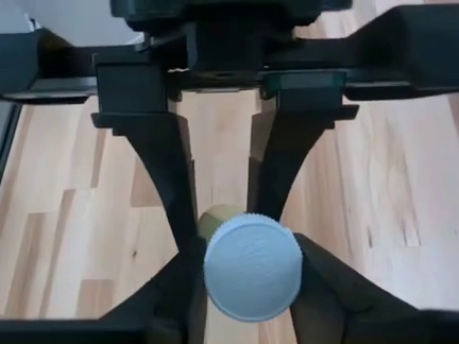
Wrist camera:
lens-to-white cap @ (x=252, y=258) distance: 8.5 centimetres
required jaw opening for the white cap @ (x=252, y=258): 2.4 centimetres
